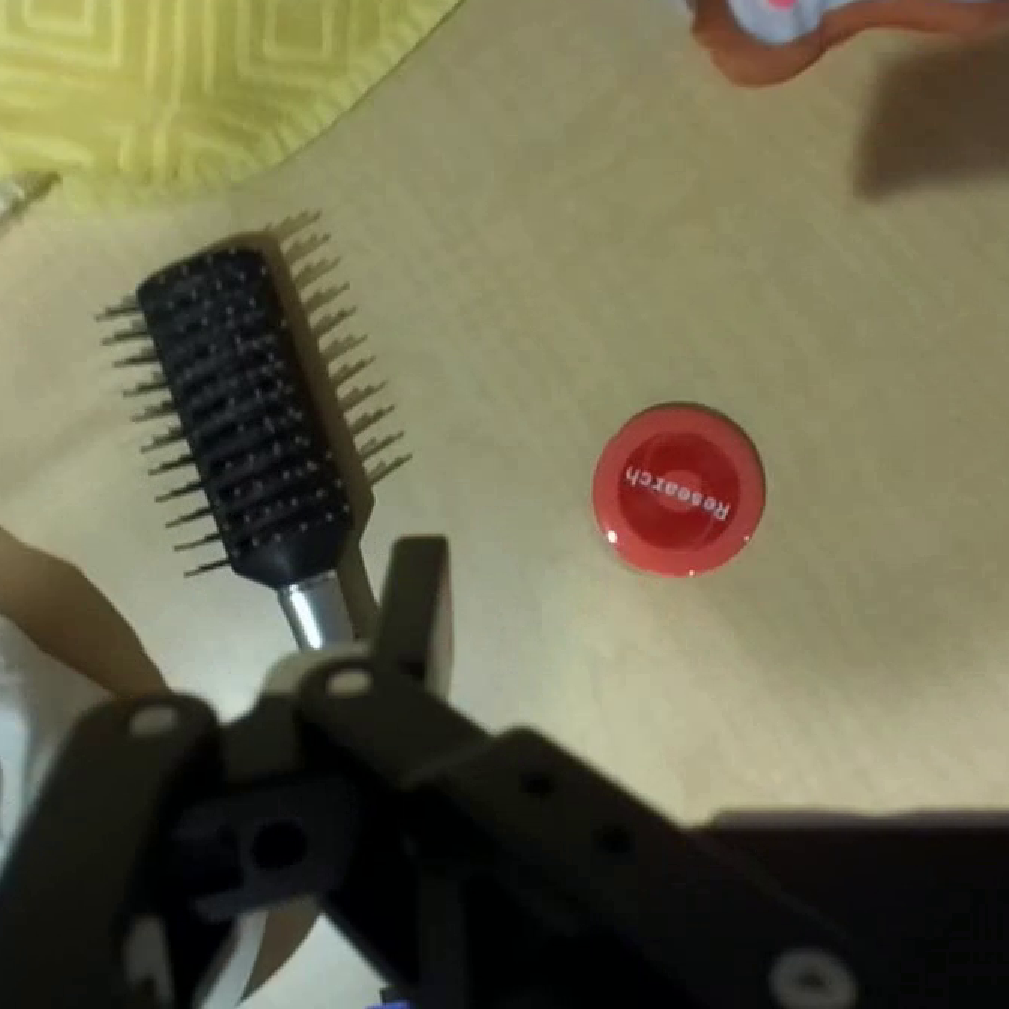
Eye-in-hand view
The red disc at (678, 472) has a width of 6 cm.
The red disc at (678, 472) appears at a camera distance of 36 cm.
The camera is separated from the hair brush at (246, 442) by 36 cm.
